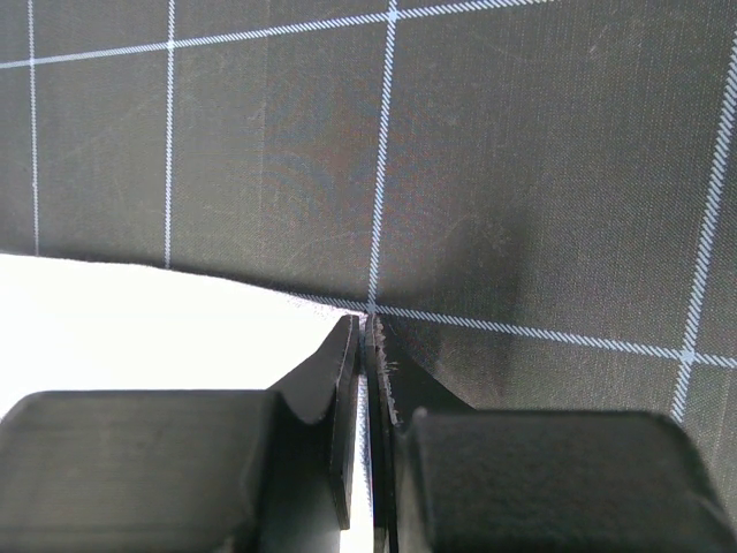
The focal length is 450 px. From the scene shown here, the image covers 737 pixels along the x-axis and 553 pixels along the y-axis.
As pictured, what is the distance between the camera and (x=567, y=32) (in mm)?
140

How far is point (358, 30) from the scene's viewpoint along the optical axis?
0.168m

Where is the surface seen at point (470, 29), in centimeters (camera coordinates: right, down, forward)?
(3.4, -8.3, 15.1)

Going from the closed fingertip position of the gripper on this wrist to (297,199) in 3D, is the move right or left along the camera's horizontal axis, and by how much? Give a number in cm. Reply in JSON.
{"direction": "left", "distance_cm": 2.7}

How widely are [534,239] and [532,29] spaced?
0.221 ft

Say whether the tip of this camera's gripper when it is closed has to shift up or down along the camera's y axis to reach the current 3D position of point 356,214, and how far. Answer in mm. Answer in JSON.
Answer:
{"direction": "up", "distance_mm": 42}

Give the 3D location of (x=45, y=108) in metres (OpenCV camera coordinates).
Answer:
(-0.179, -0.092, 0.246)

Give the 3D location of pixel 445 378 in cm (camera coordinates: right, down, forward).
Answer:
(2.8, 3.8, 16.6)

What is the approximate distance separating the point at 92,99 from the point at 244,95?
0.098 meters

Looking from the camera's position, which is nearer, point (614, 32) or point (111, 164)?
point (614, 32)

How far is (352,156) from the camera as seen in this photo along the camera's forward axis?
0.568ft

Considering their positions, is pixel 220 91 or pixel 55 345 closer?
pixel 220 91

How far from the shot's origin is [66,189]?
244 mm

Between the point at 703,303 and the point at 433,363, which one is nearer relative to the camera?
the point at 703,303

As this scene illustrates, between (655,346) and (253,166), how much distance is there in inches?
6.43

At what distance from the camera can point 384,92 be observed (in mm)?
166

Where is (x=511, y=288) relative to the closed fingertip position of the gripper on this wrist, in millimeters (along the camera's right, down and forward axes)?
(51, -14, 4)

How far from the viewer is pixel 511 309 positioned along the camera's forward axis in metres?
0.154

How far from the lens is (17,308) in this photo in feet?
0.834

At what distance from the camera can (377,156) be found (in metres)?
0.169

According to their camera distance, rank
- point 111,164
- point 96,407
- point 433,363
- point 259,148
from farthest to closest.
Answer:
point 111,164 → point 259,148 → point 433,363 → point 96,407

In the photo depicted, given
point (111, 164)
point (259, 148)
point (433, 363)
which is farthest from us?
point (111, 164)

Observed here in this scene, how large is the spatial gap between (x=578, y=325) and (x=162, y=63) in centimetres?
21.0

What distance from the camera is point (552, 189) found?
146 millimetres

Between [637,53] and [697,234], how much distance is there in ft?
0.185

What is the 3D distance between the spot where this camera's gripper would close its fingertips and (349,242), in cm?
4.2

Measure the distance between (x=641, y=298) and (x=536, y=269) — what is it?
3.2cm
